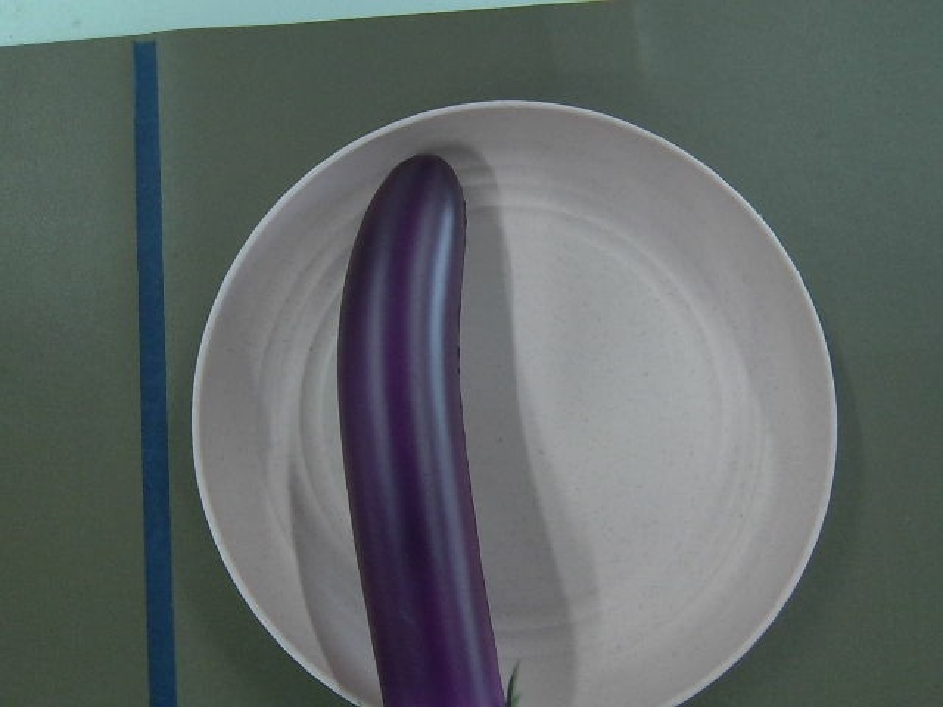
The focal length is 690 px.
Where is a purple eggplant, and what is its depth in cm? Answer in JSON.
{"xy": [398, 345], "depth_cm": 23.1}
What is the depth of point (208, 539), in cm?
26.2
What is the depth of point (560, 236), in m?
0.279
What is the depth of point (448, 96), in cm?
29.2
